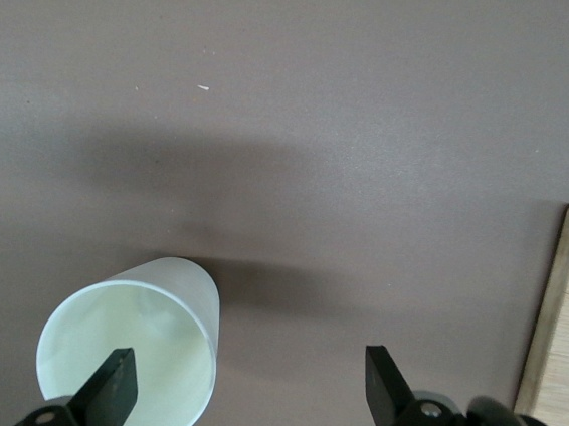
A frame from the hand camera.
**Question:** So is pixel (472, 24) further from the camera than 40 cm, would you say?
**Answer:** No

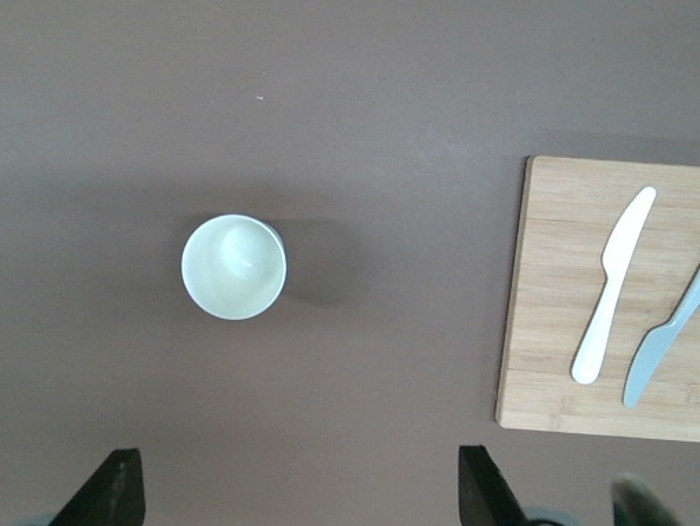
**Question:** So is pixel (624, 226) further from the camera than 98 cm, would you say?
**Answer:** No

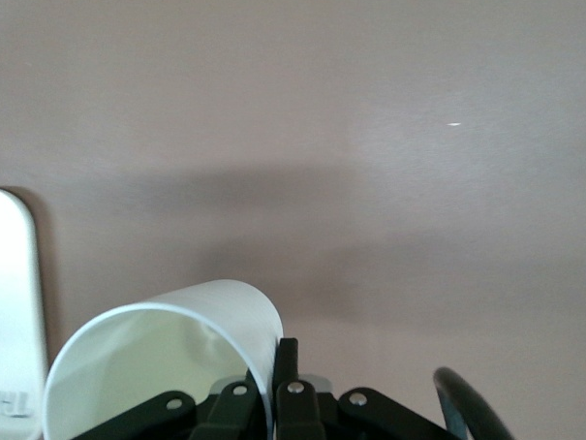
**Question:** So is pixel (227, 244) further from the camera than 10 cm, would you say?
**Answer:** Yes

